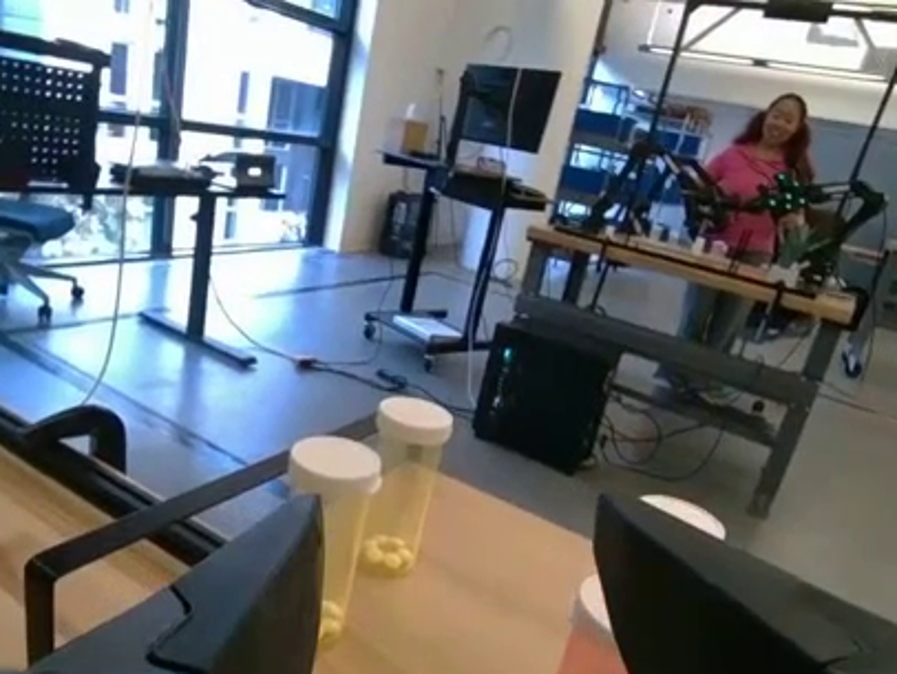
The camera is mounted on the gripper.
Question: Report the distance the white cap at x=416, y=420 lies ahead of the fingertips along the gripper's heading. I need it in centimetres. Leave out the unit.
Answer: 13.4

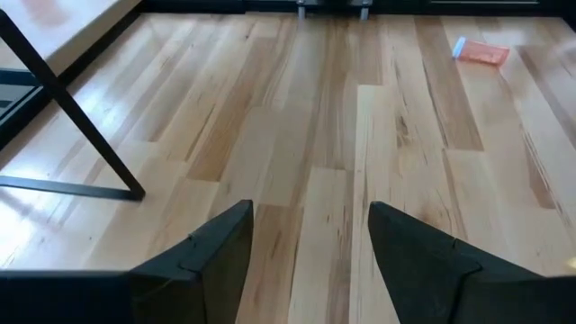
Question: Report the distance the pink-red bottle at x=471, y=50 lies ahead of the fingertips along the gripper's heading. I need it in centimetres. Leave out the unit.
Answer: 33.1

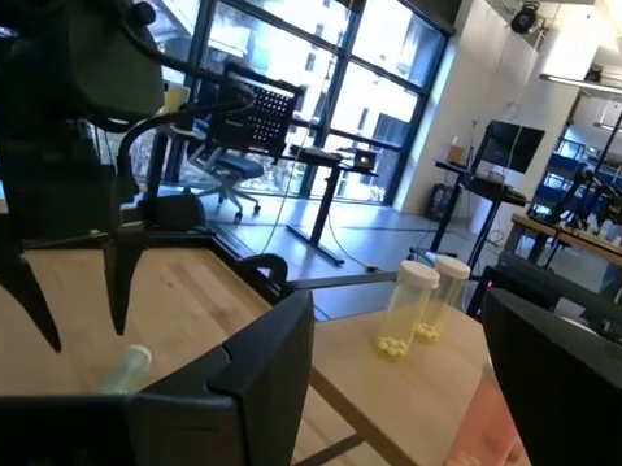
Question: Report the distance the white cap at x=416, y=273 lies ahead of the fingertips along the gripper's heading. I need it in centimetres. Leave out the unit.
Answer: 14.2

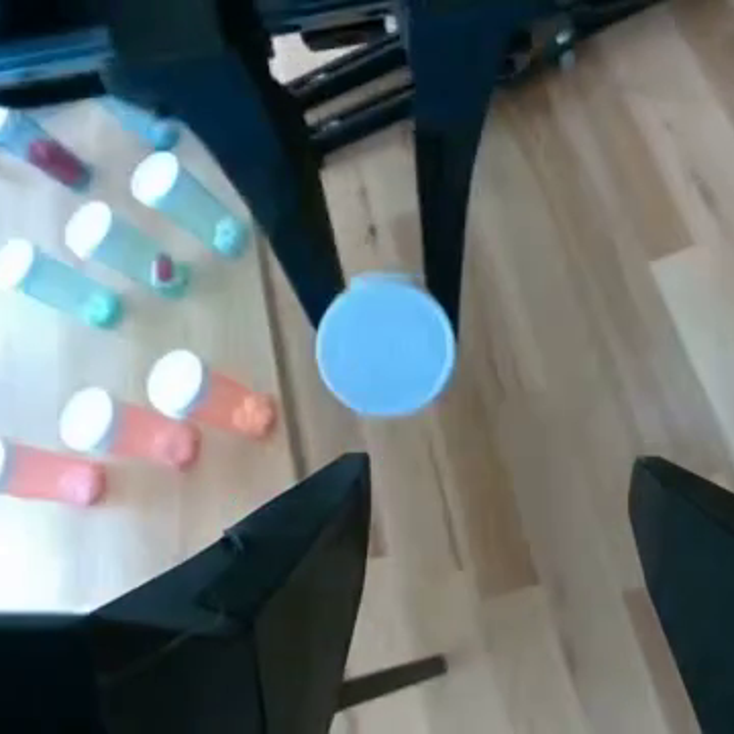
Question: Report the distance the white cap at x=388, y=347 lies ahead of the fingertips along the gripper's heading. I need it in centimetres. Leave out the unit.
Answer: 2.8

